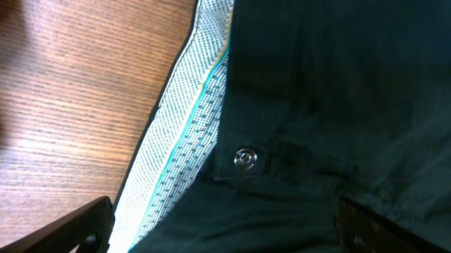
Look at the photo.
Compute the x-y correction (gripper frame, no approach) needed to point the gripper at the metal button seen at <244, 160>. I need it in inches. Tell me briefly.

It's 0.6 in right and 0.9 in down.

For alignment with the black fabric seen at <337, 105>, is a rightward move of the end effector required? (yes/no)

yes

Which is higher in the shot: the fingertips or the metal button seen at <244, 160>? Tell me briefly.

In the shot, the metal button seen at <244, 160> appears higher than the fingertips.

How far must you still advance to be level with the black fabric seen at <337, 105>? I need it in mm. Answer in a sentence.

The remaining forward travel before the fingers are even with the black fabric seen at <337, 105> is 88 mm.

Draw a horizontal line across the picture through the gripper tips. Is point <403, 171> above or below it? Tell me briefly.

In the picture, point <403, 171> is above the gripper tips.

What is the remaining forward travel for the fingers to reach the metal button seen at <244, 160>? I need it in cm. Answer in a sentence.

Measured along the approach axis, the fingertips are short of the metal button seen at <244, 160> by 6.8 cm.

